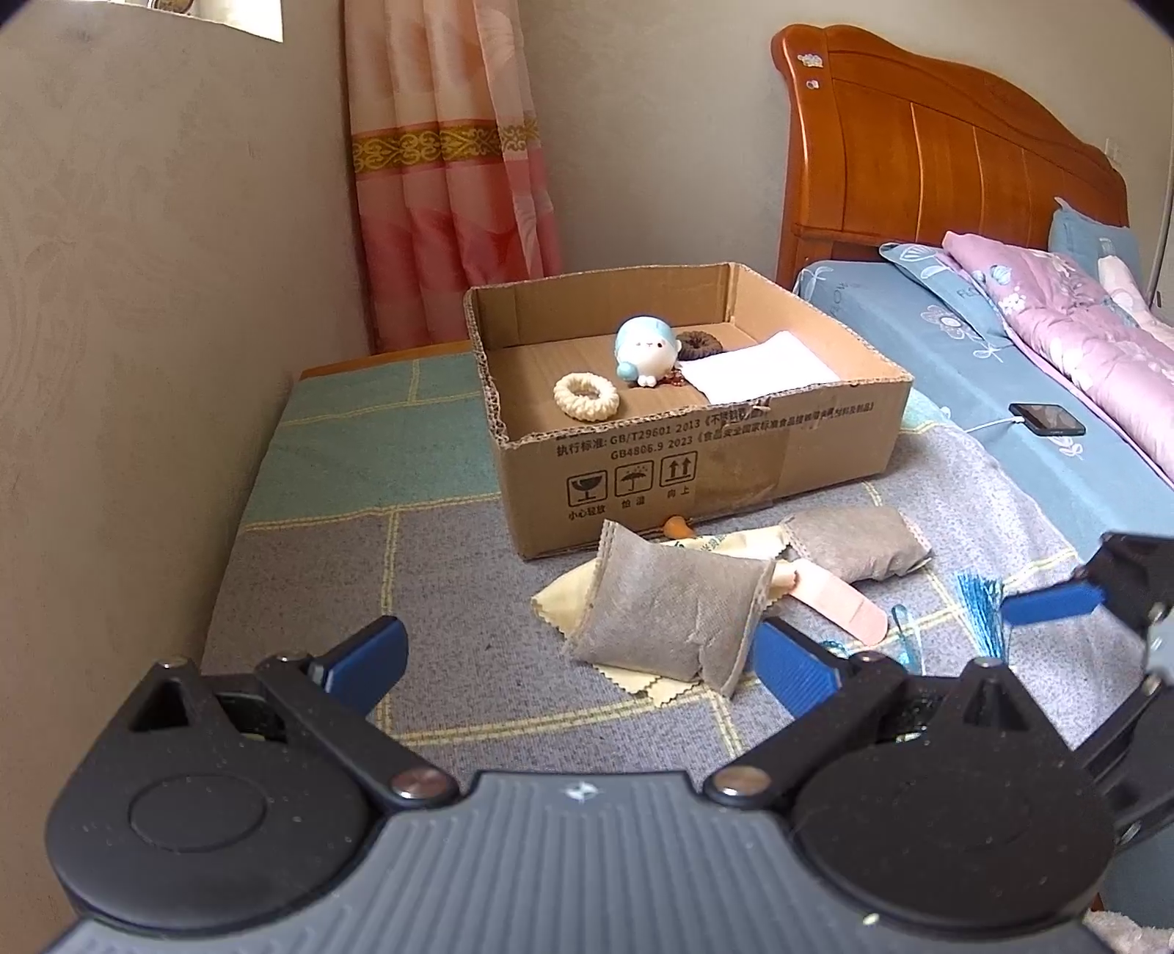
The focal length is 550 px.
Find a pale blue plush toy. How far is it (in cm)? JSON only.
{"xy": [646, 343], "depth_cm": 37.1}
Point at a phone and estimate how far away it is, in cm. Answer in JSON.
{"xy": [1045, 419], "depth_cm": 59.0}
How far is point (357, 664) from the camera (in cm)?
10.5
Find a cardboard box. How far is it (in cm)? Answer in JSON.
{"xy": [670, 455], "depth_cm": 26.4}
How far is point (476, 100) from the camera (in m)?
0.65
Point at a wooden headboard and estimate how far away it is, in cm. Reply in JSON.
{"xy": [907, 147], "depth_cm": 96.3}
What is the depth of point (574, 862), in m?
0.04
